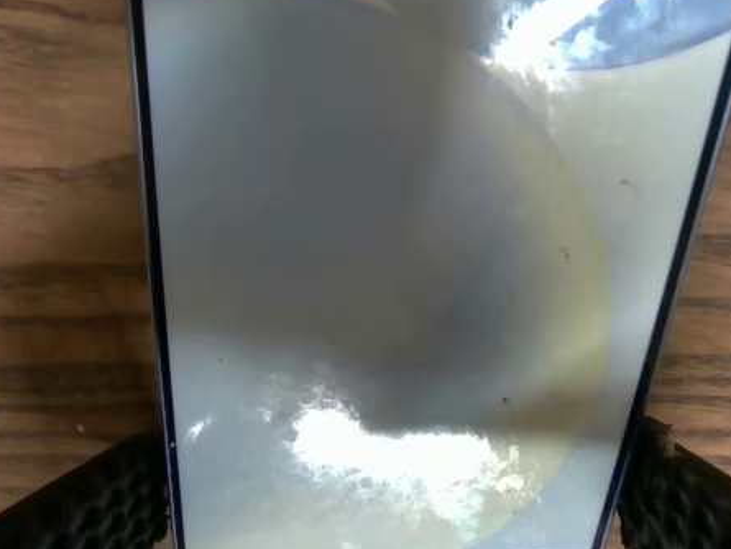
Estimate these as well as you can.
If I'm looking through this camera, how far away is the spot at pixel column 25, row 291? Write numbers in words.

nine centimetres

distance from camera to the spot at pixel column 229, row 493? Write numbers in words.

nine centimetres

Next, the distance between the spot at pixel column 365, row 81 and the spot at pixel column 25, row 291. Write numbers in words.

six centimetres

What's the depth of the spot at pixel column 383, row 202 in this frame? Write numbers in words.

seven centimetres

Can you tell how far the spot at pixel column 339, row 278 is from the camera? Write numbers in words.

eight centimetres

